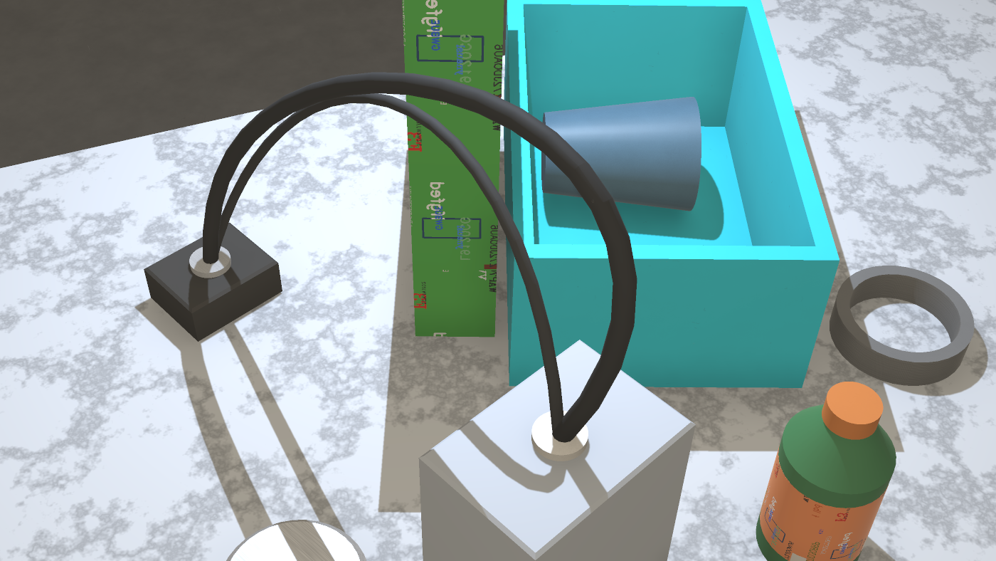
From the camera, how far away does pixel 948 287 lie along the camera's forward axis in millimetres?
877

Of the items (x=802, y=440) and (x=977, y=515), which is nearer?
(x=802, y=440)

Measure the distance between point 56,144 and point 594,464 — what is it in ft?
5.537

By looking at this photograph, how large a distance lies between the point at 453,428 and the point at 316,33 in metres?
1.647

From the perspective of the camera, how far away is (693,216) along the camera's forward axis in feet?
3.145

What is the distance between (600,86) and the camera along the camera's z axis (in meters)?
1.012

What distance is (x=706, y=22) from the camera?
97.0 cm

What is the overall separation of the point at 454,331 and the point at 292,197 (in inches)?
7.80

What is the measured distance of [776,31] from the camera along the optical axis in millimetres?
1154

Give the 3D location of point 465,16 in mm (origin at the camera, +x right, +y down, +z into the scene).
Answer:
(-18, -147, 683)

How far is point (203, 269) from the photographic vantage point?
856mm

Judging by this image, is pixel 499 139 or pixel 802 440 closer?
pixel 802 440

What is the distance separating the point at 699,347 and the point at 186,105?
154.5 centimetres

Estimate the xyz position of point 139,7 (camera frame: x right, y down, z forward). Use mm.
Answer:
(-692, -527, 2374)

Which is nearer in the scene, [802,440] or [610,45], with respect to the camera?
[802,440]

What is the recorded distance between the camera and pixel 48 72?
221.6 centimetres

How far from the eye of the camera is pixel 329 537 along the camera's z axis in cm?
70.5
